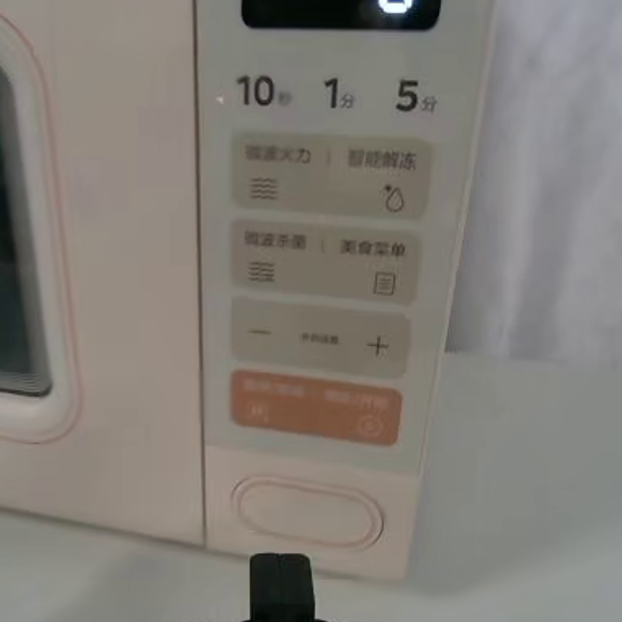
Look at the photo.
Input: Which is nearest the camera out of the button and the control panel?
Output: control panel
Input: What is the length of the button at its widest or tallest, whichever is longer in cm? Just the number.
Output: 5.7
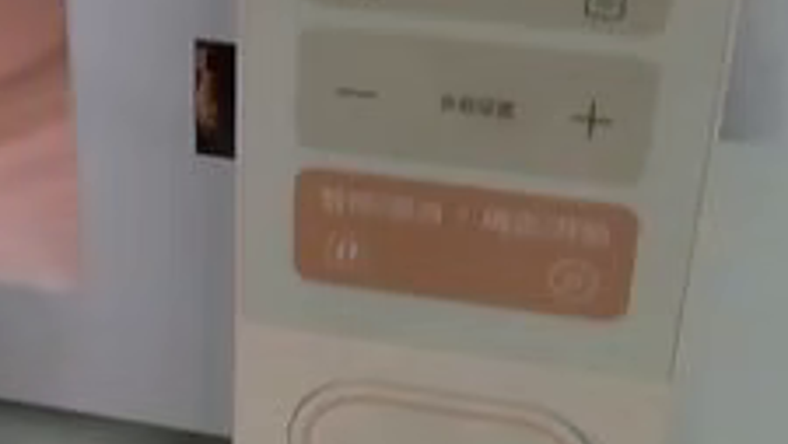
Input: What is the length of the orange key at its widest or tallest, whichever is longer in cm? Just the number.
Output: 5.8
